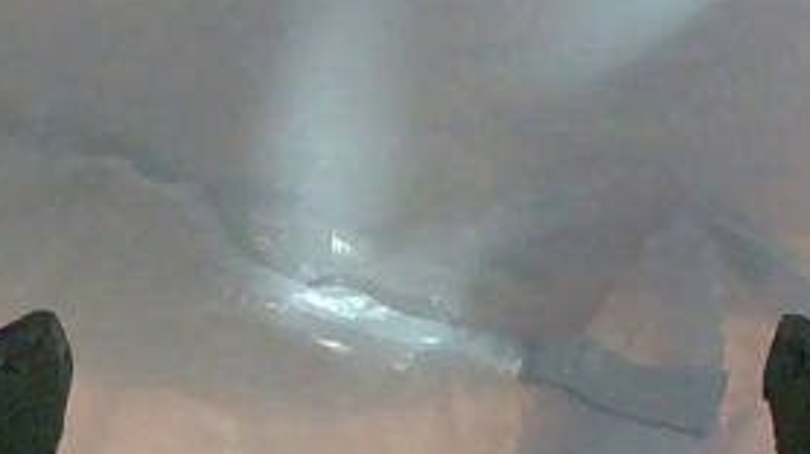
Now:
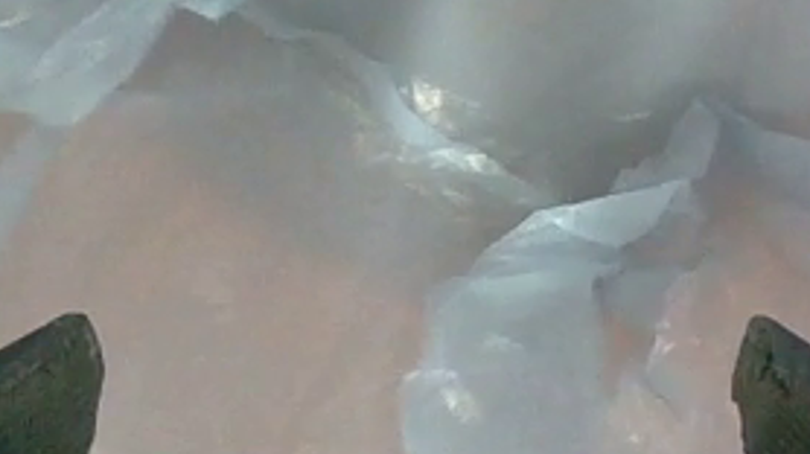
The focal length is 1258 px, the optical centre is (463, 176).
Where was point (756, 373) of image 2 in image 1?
on the gripper
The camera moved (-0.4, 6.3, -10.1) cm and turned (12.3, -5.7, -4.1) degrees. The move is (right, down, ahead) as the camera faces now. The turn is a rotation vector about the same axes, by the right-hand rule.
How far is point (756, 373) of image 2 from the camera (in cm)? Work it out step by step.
In image 1: it moves with the camera, so can't triangulate
Depth ≈ 13.7 cm
